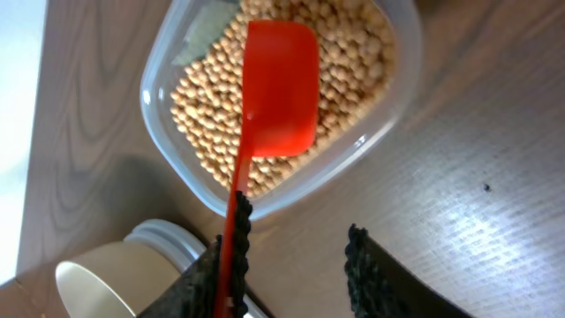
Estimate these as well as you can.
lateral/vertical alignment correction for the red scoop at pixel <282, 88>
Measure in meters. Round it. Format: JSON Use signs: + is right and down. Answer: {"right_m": 0.00, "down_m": -0.05}
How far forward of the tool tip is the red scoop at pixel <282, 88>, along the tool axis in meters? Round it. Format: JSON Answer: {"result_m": 0.06}
